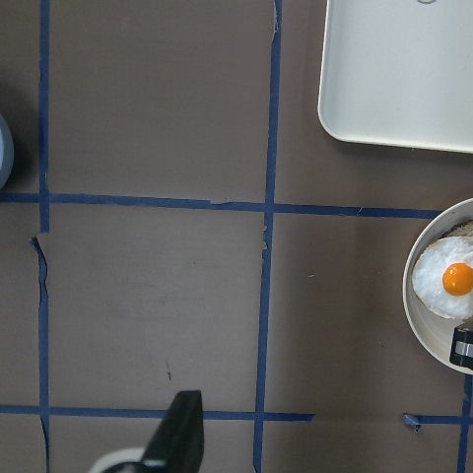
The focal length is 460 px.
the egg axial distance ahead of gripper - 326 mm.
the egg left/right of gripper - Right.
